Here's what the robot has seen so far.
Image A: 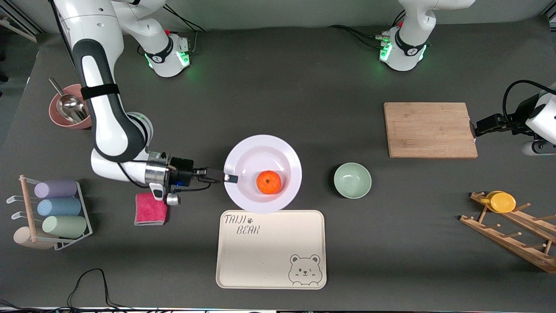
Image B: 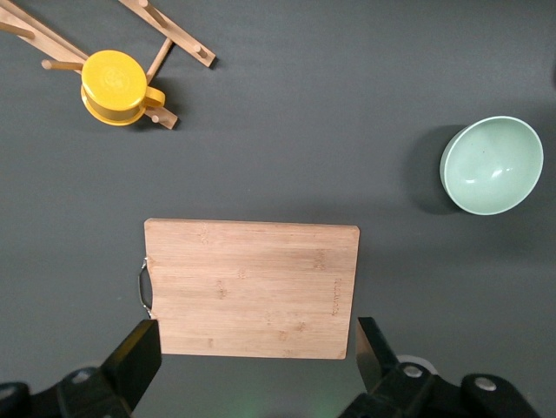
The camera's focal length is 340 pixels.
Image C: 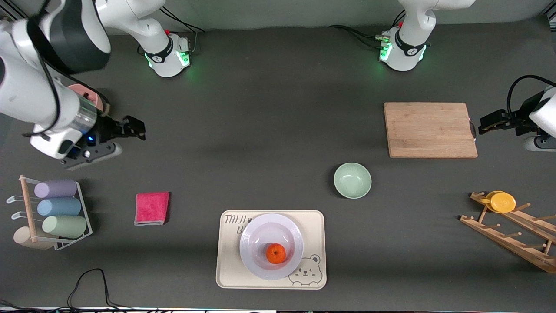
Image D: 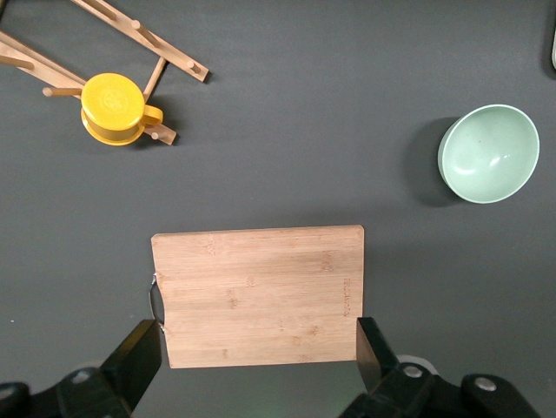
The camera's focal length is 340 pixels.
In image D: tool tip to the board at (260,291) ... 38.8 centimetres
